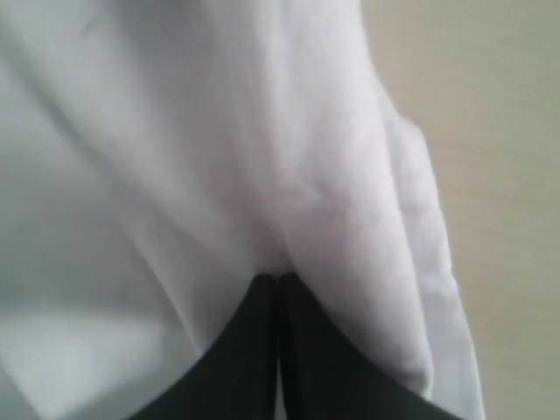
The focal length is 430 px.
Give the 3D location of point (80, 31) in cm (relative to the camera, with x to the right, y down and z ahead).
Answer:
(-4.6, -3.8, 10.2)

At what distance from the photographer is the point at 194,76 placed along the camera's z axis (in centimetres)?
10.4

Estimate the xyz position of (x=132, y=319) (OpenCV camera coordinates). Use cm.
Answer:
(-4.0, 3.5, 11.9)

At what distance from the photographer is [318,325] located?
86 mm

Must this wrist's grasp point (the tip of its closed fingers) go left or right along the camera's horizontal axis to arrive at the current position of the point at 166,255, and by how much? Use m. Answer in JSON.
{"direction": "left", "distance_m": 0.029}

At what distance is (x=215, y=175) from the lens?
0.355 feet

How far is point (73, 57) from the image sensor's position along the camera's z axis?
102 millimetres

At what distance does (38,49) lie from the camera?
4.01 inches

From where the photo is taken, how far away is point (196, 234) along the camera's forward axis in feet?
0.37

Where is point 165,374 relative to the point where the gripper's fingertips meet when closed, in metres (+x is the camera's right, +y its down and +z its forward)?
(-0.031, 0.019, 0.001)

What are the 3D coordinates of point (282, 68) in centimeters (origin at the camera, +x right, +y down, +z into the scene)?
(0.1, -2.8, 9.9)

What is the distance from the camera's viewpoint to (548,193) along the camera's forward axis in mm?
102

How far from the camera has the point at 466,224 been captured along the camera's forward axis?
0.11 m

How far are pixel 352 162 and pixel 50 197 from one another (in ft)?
0.25

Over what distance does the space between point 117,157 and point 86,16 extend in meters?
0.03

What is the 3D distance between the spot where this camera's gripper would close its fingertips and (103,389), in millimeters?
54

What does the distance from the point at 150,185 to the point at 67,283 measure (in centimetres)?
3.6

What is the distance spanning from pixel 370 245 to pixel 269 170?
3.1cm

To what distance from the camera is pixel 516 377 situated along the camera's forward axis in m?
0.11

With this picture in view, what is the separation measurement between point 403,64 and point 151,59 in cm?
6.0

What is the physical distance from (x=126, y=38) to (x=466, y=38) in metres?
0.08
